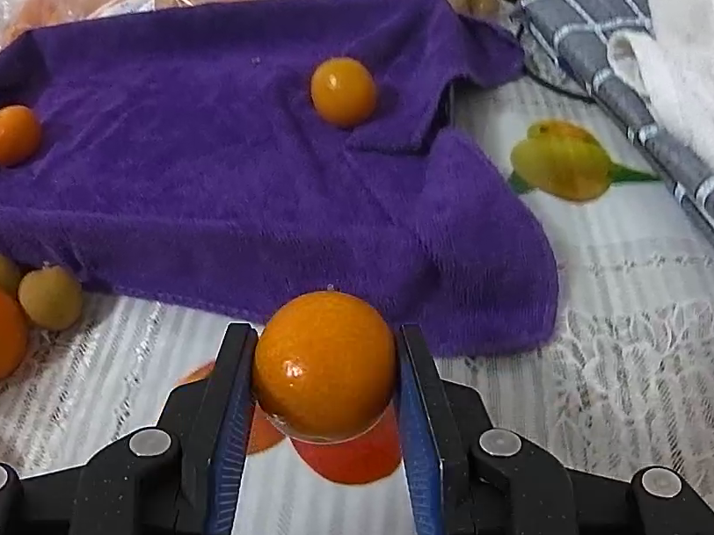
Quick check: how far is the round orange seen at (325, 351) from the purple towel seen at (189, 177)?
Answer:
7.1 inches
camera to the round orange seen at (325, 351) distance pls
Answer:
4.0 inches
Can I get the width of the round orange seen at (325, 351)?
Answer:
1.1 inches
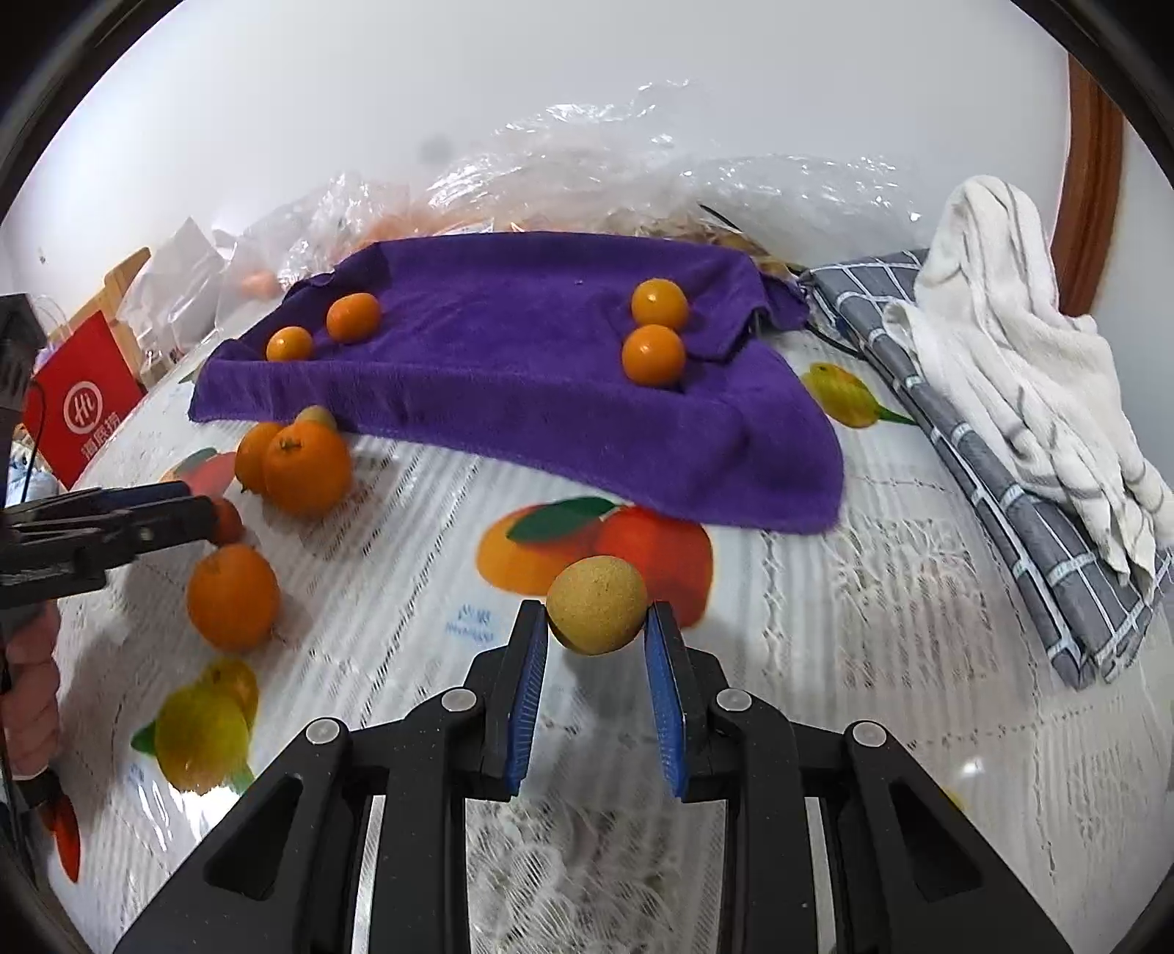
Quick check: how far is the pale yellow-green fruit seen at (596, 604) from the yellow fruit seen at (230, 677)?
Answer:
5.7 inches
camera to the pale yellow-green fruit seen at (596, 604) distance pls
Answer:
4.2 inches
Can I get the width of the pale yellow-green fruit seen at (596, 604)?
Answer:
1.0 inches
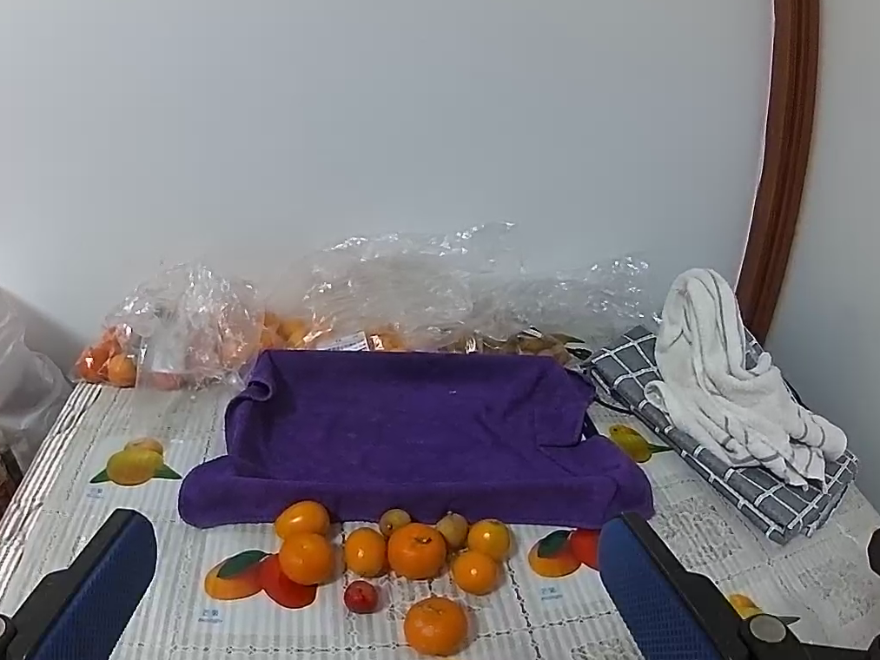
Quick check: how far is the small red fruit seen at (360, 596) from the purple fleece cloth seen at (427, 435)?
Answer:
8.0 inches
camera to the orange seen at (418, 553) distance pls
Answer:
14.0 inches
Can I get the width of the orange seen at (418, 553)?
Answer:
1.7 inches
